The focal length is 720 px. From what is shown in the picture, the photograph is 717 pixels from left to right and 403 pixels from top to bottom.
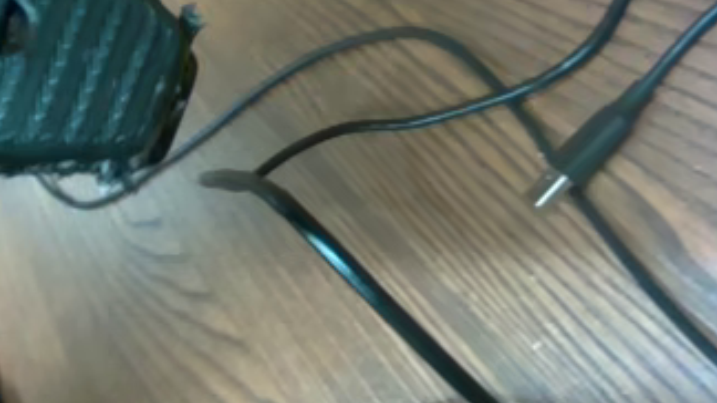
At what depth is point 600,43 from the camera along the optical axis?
257 millimetres

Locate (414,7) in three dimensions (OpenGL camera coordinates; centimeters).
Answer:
(2.2, 8.0, -30.7)

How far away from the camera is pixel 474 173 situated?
0.909 feet

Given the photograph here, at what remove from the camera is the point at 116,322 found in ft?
1.30

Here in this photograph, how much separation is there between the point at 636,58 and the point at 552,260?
70mm

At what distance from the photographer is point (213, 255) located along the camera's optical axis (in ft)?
1.17

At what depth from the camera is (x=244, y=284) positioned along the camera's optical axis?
33.9cm

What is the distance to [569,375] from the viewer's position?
24.4 cm

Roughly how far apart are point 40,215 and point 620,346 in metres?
0.38

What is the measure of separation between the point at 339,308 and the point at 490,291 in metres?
0.07

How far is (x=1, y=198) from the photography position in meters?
0.51

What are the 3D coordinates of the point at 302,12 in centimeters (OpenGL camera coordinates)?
(-2.8, 9.0, -34.6)

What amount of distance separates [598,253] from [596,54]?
6.7cm

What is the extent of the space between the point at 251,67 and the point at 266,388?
15.9cm

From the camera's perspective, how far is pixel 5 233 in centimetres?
49.7

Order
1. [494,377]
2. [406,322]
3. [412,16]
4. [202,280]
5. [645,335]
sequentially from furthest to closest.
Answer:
[202,280], [412,16], [406,322], [494,377], [645,335]

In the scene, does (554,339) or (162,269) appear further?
(162,269)

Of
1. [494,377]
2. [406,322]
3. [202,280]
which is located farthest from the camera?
[202,280]

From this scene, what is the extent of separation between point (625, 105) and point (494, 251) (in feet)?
0.21

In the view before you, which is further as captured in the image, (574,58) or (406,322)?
(406,322)

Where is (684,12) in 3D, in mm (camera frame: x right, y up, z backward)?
(100, 59, -243)

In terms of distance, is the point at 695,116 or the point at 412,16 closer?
the point at 695,116

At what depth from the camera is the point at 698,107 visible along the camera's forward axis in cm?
23.6
